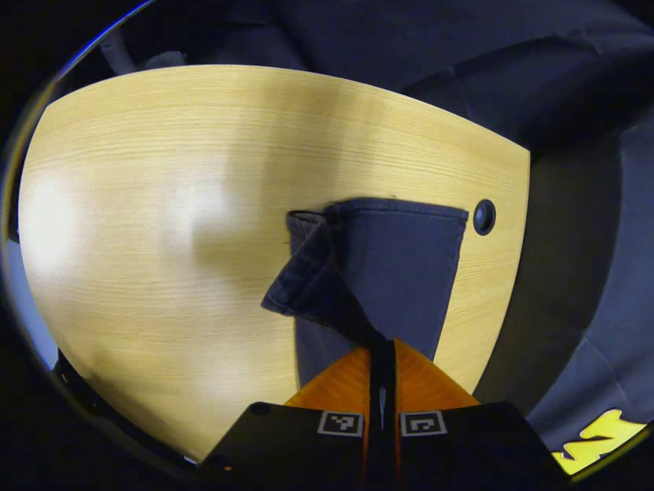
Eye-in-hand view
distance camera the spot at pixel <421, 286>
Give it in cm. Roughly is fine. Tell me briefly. The depth of the spot at pixel <421, 286> is 29 cm.
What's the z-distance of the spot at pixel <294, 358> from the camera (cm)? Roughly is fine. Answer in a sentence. Looking through the camera, the spot at pixel <294, 358> is about 26 cm away.
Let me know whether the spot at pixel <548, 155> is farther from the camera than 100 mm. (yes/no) yes
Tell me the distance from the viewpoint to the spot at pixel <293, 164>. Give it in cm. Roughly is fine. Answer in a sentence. The z-distance from the camera to the spot at pixel <293, 164> is 21 cm.
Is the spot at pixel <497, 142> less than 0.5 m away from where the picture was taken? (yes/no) yes
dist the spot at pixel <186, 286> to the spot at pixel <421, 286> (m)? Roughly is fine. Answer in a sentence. The direct distance between the spot at pixel <186, 286> and the spot at pixel <421, 286> works out to 0.26 m.
